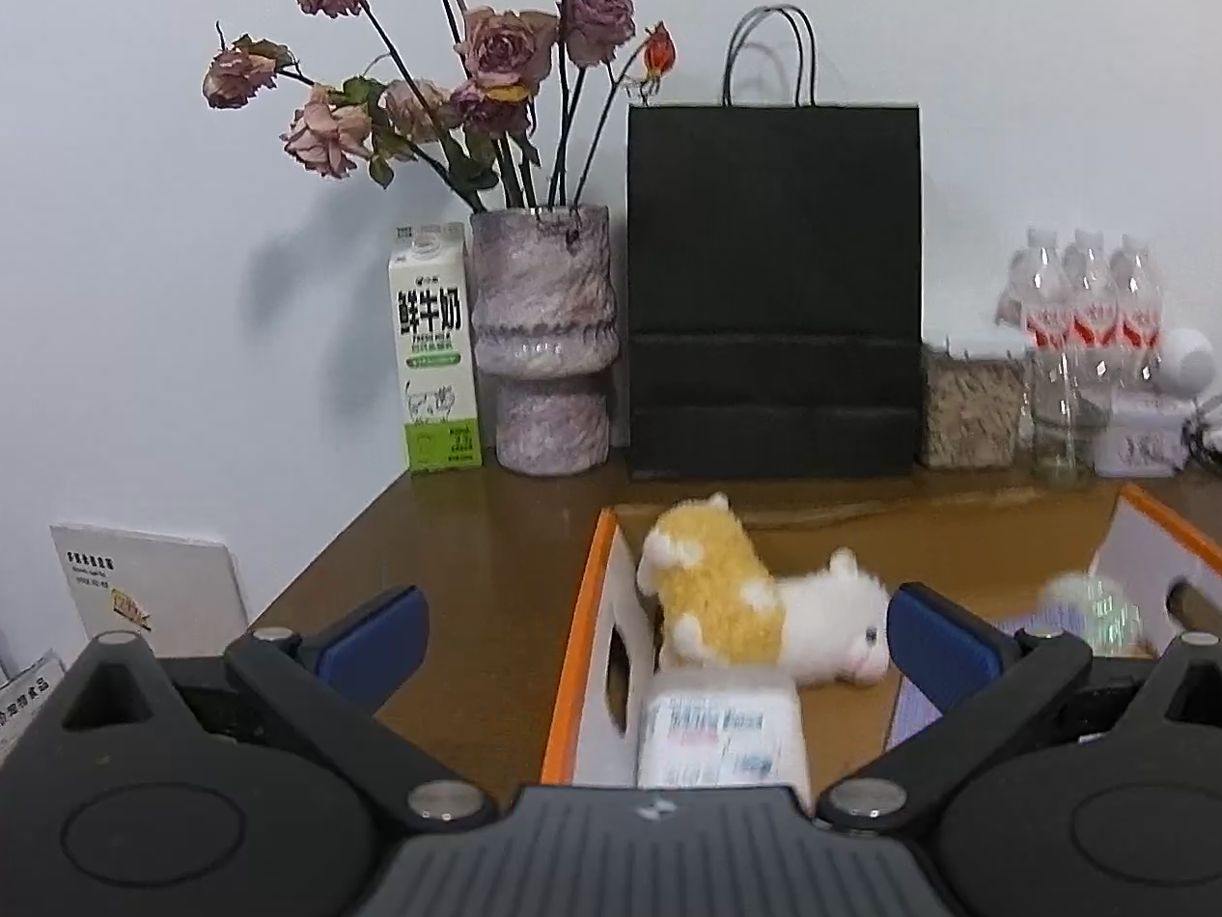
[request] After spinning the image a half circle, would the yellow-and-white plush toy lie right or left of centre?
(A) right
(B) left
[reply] B
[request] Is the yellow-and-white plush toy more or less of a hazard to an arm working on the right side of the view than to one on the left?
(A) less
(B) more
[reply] B
